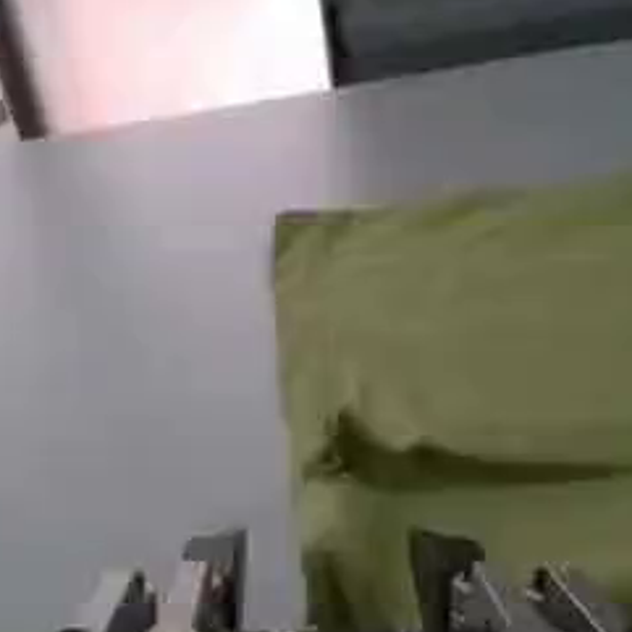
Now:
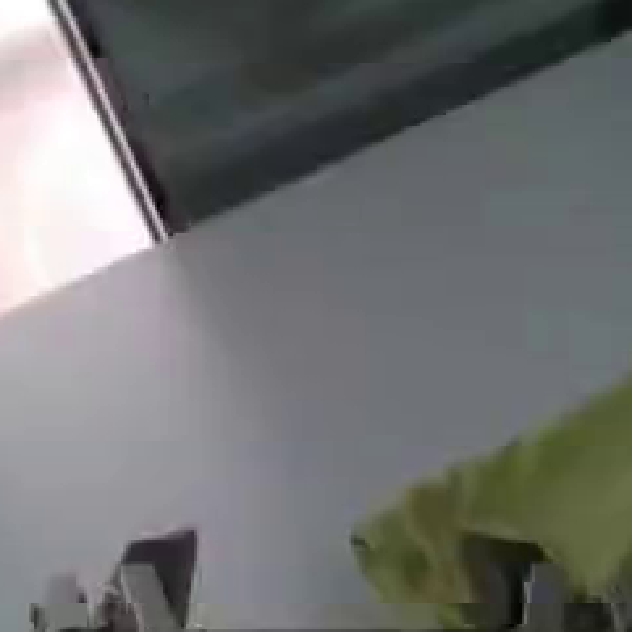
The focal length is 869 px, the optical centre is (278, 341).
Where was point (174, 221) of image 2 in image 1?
[347, 77]
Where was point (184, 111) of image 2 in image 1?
out of view
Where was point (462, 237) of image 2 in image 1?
[548, 155]
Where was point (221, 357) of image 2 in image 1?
[315, 197]
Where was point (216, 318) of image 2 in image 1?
[326, 167]
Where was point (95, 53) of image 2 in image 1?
out of view
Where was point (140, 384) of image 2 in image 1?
[247, 200]
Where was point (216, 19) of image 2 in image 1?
out of view
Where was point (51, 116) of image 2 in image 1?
out of view
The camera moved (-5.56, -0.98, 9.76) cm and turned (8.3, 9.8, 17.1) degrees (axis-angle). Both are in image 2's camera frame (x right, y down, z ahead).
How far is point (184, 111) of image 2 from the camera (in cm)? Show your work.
Match in image 1: out of view, so can't triangulate
Estimated depth ≈ 134.8 cm
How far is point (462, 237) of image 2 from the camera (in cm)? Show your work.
Match in image 1: (548, 155)
Lens distortion: small
With the camera's turn undone = (548, 155) rotated by (-8.3, -9.8, -17.1) degrees = (345, 240)
Shift in x = 345 − 462 = -117 px
Pixels from centre = 345 − 278 = 67 px
Depth = (focal length × move right − pixels from centre × move ahead) / shift = (869 × (-5.56) − 67 × 9.76) / (-117) = (-4831.64 − 653.92) / (-117) = -5485.56 / (-117) = 46.9 cm
